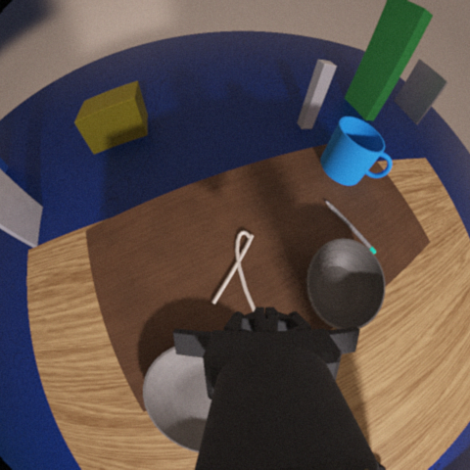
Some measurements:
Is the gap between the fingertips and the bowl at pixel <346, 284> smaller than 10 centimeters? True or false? False.
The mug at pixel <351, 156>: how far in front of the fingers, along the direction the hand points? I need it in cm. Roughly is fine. 14
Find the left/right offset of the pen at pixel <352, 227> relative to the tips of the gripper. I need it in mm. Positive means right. +154
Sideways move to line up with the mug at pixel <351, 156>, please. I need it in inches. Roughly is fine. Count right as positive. +6
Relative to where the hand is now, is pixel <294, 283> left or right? right
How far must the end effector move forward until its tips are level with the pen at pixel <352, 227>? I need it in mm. 159
